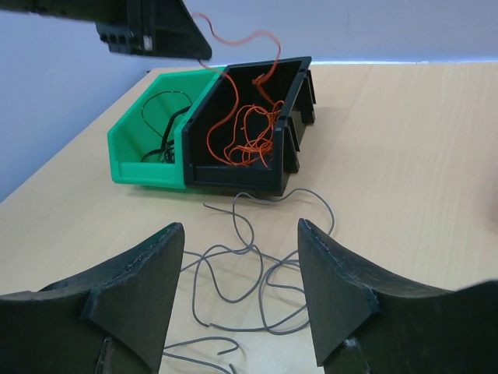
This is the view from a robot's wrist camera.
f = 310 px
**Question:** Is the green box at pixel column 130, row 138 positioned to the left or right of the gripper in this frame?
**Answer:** Left

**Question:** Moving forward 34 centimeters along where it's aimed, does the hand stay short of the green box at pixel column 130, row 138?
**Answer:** Nope

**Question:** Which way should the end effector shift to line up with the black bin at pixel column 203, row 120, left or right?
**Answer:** Left

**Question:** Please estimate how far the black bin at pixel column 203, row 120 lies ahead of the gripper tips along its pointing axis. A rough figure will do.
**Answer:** 21 centimeters

